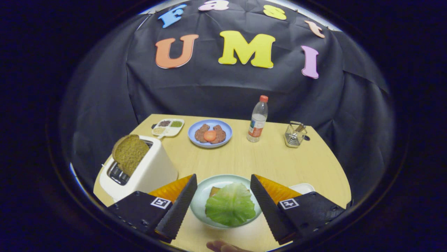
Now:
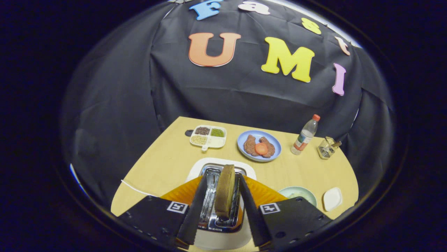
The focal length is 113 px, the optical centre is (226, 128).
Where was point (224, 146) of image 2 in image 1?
[178, 135]
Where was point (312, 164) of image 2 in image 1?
[274, 152]
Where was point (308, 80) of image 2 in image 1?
[270, 66]
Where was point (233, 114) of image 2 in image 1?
[198, 108]
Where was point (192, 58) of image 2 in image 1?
[158, 63]
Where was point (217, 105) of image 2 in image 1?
[182, 101]
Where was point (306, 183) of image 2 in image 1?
[260, 173]
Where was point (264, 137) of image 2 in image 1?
[218, 125]
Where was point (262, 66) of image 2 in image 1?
[219, 59]
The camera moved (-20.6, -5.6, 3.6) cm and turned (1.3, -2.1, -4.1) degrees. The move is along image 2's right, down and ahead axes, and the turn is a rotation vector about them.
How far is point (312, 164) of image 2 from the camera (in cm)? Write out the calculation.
In image 1: (274, 152)
Lens distortion: too large to triangulate
Depth ≈ 40.3 cm
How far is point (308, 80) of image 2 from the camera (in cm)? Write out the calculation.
In image 1: (270, 66)
Lens distortion: too large to triangulate
Depth ≈ 53.6 cm
